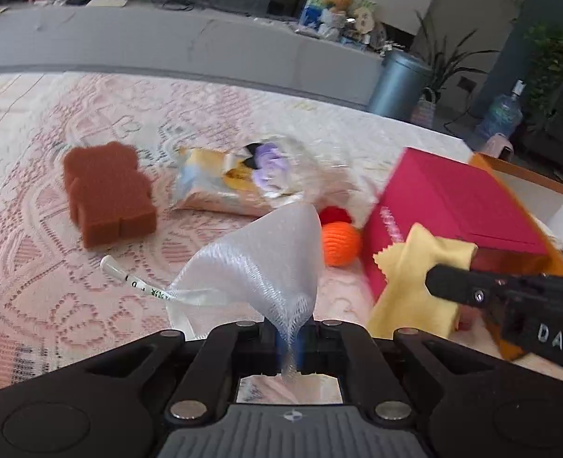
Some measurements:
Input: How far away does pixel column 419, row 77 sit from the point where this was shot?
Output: 60.2 inches
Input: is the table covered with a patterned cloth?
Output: Yes, the surface has a patterned covering on it.
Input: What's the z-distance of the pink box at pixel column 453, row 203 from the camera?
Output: 9.6 inches
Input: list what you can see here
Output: A reddish-brown blocky object, crinkly plastic packaging, a small round orange item, a pinkish-red box, an open cardboard-coloured box, a thin white stick-like item, a patterned table covering, a grey-blue bin, some plants and the black gripper.
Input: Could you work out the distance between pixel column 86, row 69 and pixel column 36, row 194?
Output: 58.6 inches
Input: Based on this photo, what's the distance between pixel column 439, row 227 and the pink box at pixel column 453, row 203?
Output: 1.1 inches
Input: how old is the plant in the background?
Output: Can't tell the plant's age from a photo.
